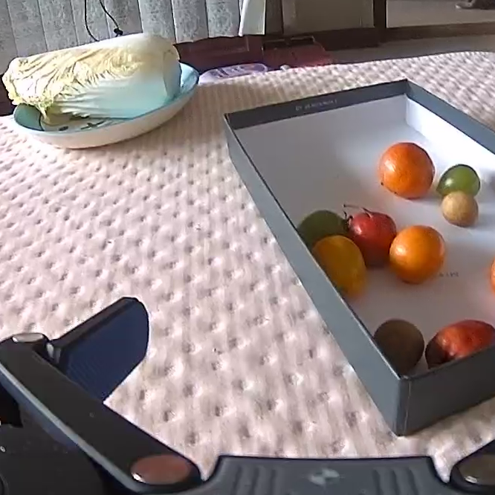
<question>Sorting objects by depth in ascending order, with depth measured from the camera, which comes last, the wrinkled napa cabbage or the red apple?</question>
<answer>The wrinkled napa cabbage</answer>
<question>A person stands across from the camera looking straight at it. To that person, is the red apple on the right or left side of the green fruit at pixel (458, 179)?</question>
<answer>Right</answer>
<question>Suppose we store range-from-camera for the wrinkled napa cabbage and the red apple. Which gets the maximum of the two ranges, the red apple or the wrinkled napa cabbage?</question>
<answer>The wrinkled napa cabbage</answer>
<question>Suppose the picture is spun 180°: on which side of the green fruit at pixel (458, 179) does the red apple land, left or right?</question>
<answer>Right</answer>
